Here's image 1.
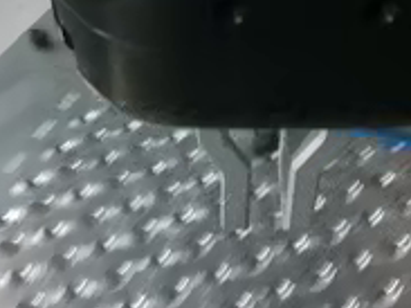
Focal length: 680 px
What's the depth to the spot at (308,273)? 20.7 cm
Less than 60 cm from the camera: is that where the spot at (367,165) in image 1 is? yep
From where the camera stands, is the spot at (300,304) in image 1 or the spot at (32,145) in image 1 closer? the spot at (300,304) in image 1
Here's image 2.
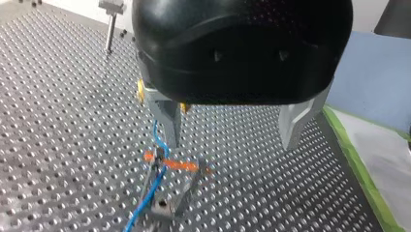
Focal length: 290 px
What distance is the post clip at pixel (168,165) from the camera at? 42.3 cm
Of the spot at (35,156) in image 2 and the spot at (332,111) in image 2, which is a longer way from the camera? the spot at (332,111) in image 2
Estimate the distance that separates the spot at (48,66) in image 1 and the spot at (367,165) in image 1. 15.0 cm
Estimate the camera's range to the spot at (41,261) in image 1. 22.2 cm
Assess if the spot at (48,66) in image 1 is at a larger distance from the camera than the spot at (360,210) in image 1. yep
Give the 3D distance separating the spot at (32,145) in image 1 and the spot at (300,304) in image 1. 12.8 cm
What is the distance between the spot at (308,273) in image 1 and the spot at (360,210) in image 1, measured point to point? 3.3 cm
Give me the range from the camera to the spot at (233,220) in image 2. 38.8 cm
